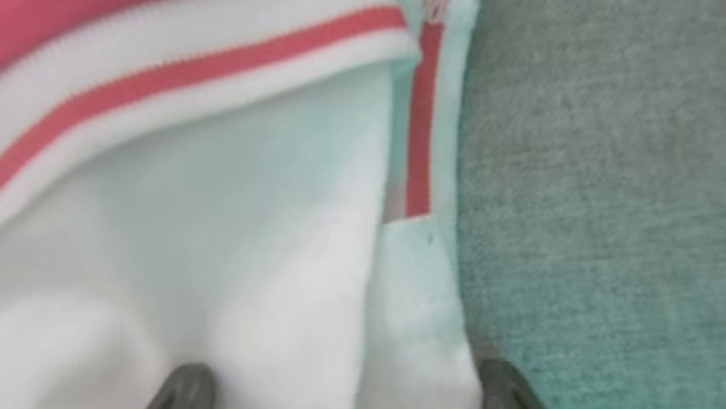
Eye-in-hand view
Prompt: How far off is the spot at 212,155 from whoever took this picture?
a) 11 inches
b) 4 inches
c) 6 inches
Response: b

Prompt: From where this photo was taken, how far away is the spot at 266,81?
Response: 4 inches

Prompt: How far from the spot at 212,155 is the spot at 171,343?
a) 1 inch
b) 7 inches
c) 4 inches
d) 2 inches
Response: a

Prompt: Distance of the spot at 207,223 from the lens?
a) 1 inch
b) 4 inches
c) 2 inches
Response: b

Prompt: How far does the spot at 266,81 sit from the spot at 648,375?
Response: 3 inches

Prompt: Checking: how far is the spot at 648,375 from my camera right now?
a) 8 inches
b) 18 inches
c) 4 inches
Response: c

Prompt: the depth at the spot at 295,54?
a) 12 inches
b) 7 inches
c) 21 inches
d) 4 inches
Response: d

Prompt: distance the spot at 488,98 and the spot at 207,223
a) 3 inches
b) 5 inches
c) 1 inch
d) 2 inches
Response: d

